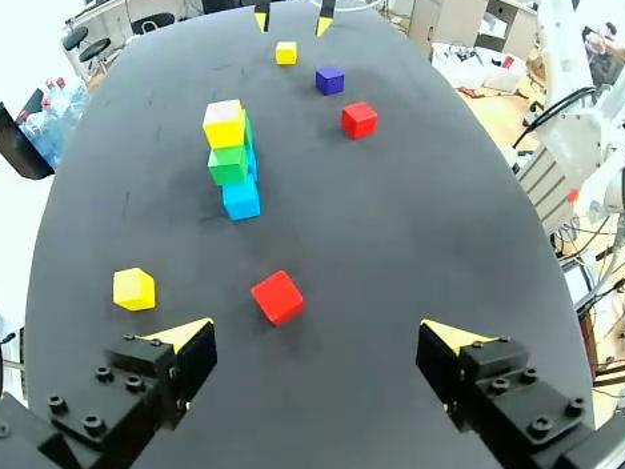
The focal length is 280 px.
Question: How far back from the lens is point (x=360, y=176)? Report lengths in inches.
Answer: Roughly 11.6 in.

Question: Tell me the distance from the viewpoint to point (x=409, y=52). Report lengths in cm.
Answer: 43.6 cm.

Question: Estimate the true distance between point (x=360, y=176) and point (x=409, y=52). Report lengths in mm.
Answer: They're about 349 mm apart.

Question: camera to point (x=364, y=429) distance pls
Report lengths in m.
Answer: Roughly 0.184 m.

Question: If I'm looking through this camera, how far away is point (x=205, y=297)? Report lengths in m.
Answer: Roughly 0.236 m.

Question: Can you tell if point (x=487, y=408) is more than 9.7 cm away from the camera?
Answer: no

